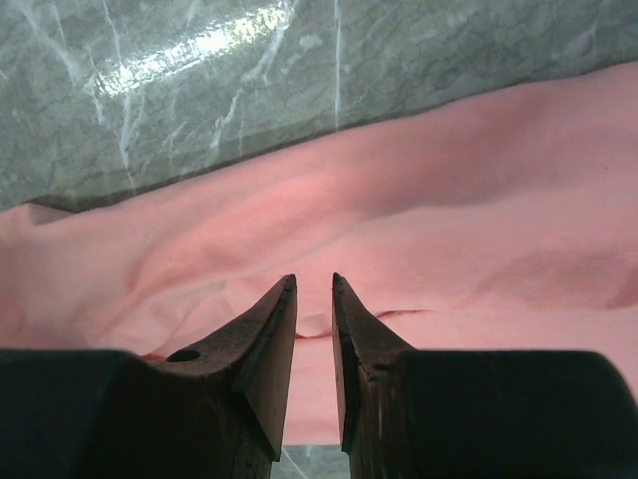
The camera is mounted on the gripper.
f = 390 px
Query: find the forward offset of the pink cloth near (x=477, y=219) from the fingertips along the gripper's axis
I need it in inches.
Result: Around 2 inches
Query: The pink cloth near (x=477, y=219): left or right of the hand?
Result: Right
